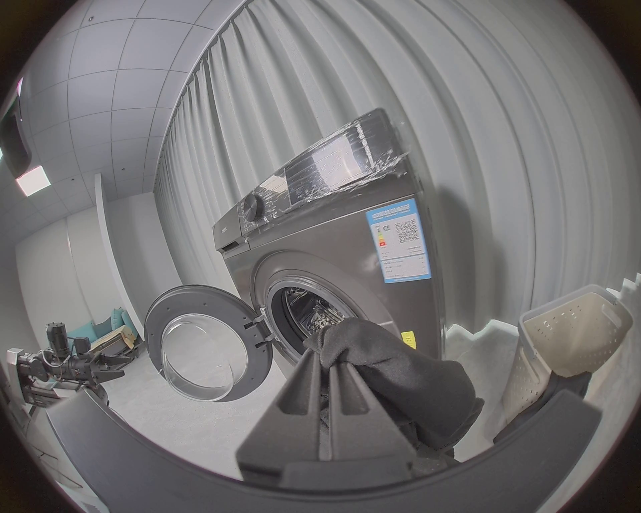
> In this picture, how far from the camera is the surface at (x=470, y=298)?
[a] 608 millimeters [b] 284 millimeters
[a]
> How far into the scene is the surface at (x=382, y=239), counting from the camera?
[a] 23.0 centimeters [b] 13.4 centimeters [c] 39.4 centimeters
[a]
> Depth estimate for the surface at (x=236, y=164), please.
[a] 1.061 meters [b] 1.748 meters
[a]
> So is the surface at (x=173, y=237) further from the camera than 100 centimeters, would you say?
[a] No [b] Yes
[b]
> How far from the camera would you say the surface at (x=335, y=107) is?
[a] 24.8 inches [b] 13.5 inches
[a]
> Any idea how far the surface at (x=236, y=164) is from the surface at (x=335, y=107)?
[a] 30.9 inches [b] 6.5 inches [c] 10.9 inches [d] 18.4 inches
[a]
